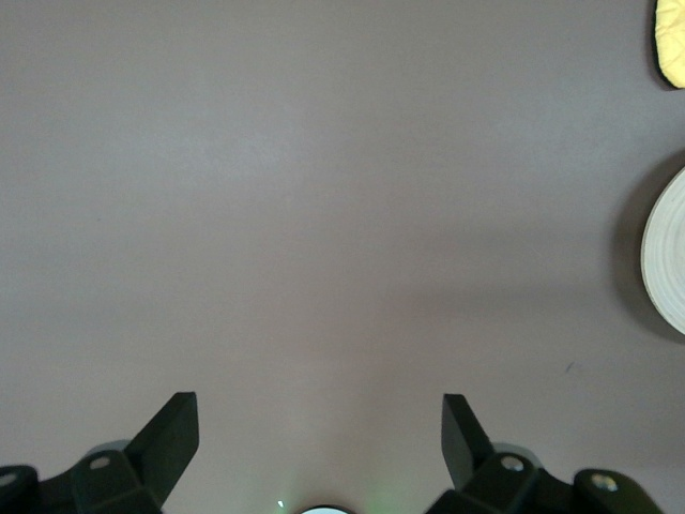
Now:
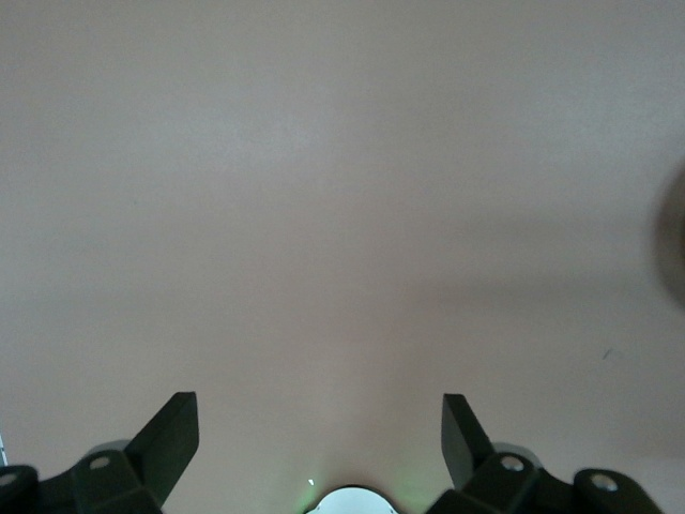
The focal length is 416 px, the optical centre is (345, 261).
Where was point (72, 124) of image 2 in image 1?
[31, 139]
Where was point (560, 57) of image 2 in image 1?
[519, 82]
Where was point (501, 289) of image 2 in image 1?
[467, 305]
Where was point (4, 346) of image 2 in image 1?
out of view
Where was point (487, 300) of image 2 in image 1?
[454, 316]
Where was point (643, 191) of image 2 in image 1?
[599, 210]
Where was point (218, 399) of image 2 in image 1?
hidden
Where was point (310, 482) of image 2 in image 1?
[280, 503]
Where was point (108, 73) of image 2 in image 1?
[70, 87]
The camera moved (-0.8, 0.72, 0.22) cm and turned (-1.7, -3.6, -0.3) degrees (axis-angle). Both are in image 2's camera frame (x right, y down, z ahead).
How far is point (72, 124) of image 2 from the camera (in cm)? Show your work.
Same point in image 1: (31, 139)
Lens distortion: small
Corrected for the turn = (31, 139) rotated by (1.7, 3.6, 0.3) degrees = (68, 130)
Parallax in y = 130 - 124 = 6 px, too small to triangulate
Depth by eye ~ 61.7 cm
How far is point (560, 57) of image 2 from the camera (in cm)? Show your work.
Same point in image 1: (519, 82)
Lens distortion: small
Corrected for the turn = (519, 82) rotated by (1.7, 3.6, 0.3) degrees = (554, 63)
Parallax in x = 554 - 560 = -6 px, too small to triangulate
Depth by eye ~ 54.0 cm
